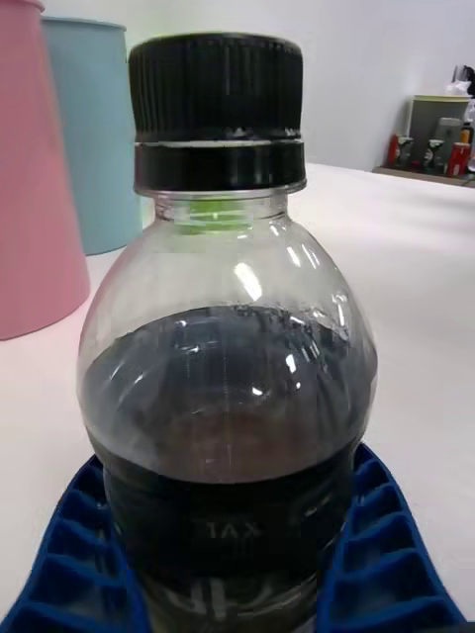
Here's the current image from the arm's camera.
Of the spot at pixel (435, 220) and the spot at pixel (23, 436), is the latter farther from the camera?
No
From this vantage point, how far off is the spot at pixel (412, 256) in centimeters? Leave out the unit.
45.7
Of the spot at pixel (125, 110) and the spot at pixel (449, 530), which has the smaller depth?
spot at pixel (449, 530)
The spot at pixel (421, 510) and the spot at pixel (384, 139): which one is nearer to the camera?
spot at pixel (421, 510)
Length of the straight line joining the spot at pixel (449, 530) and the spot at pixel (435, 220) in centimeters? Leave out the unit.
50.8
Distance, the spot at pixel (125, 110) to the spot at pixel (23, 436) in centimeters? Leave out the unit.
34.8
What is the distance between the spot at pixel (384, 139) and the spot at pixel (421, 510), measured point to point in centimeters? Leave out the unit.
154.8
